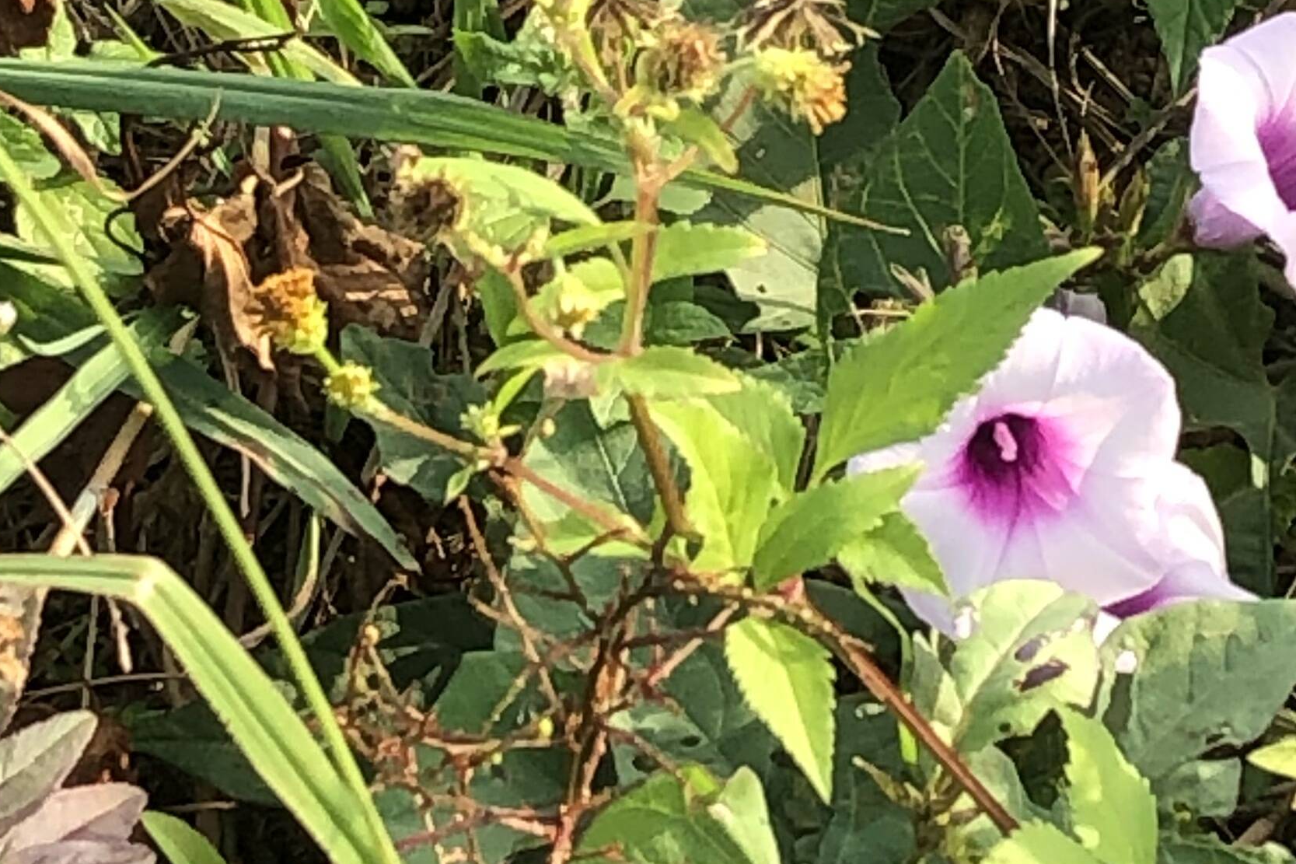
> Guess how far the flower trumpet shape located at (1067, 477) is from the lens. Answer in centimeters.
81
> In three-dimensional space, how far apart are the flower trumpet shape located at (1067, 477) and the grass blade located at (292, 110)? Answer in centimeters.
17
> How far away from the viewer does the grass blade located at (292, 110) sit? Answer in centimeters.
76
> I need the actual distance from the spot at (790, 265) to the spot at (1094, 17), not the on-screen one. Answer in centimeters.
16
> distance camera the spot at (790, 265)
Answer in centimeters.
87
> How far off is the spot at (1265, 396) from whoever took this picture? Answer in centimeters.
88
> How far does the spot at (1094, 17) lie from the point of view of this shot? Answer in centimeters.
100
